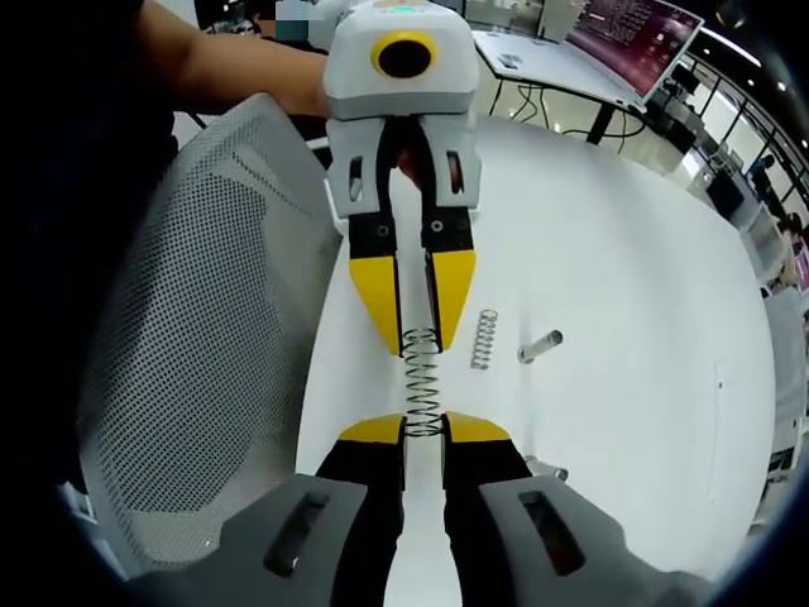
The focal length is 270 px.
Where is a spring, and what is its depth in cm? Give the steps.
Location: (487, 321)
Opposite edges: (479, 368), (488, 310)
Span in pixels = sqrt((488 - 479)^2 + (368 - 310)^2) = 59 px
Real span ≈ 5.3 cm
Distance = focal length * real span / span in pixels = 270 * 5.3 / 59 = 24.3 cm
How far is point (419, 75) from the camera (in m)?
0.093
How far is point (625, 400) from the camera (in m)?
0.201
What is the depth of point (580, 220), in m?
0.299
